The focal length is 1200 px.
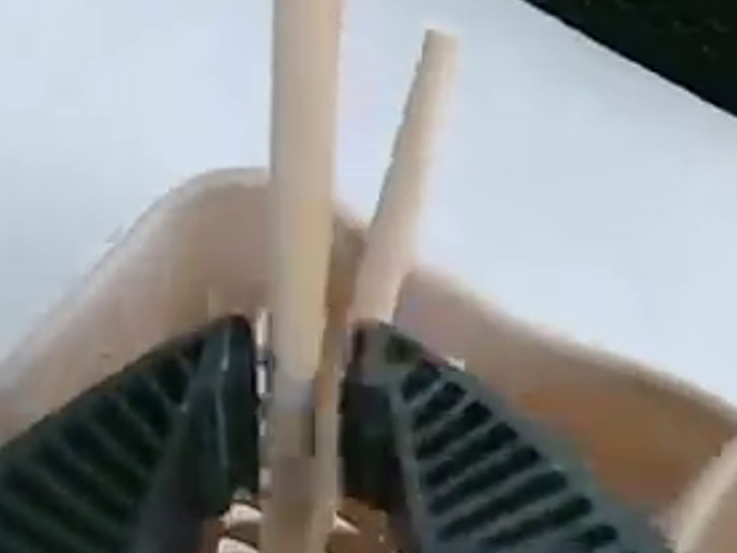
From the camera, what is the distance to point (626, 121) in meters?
0.383

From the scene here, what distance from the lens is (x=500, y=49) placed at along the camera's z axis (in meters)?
0.392

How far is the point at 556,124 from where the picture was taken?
1.236 feet

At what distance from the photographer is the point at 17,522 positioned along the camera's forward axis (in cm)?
9.7

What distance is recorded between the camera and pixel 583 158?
371 millimetres

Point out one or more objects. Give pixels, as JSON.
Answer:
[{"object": "leaning sticks", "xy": [407, 161]}]
